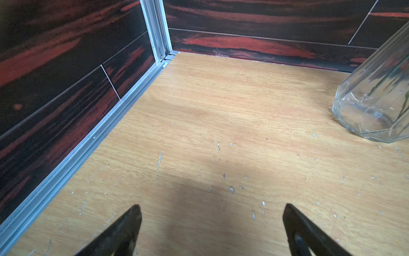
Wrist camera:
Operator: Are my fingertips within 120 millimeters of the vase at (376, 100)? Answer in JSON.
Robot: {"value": false}
